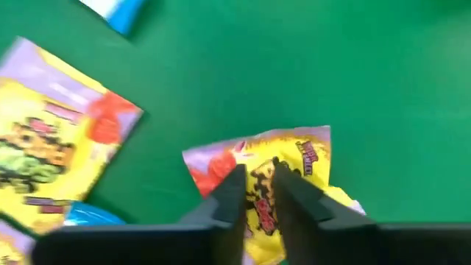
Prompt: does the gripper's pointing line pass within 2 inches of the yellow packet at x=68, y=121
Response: No.

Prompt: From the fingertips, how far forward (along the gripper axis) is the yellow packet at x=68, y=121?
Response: Around 23 millimeters to go.

